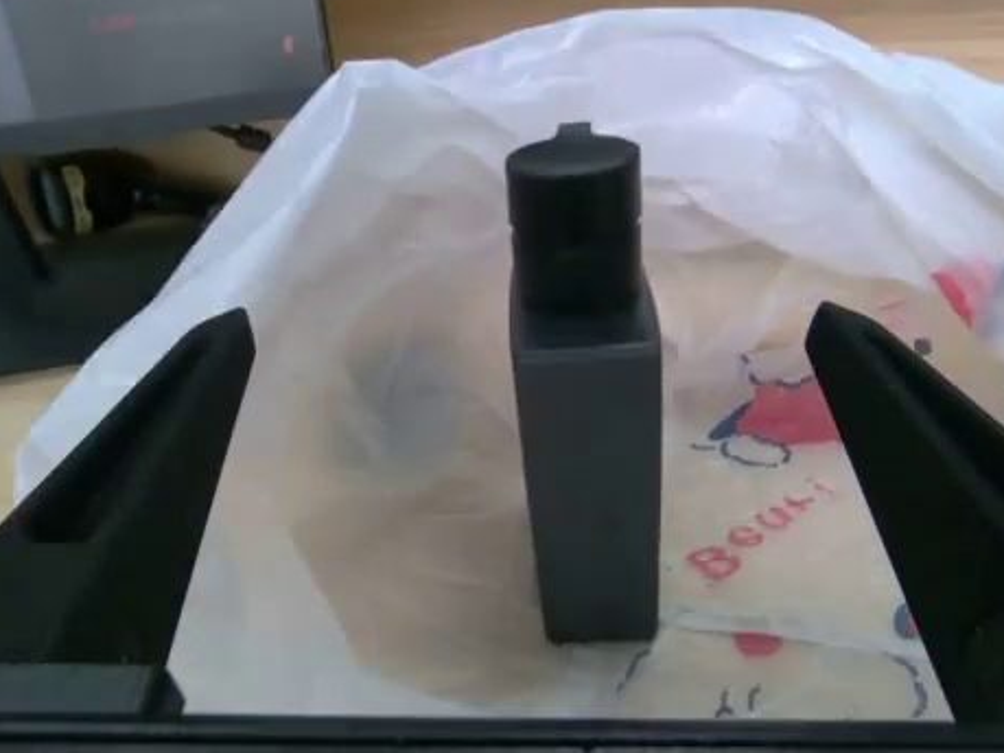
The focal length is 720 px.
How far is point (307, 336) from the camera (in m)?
0.201
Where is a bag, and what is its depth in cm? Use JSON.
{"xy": [871, 182], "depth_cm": 25.2}
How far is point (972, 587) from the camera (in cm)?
8.2
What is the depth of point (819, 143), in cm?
25.2
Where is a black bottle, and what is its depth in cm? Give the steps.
Location: (585, 327)
Opposite edges: (514, 386), (659, 380)
Size in pixels = √((659 − 514)² + (386 − 380)²) = 145 px
True size ≈ 3.3 cm
Distance from the camera = focal length × true size / size in pixels = 720 × 3.3 / 145 = 16.4 cm
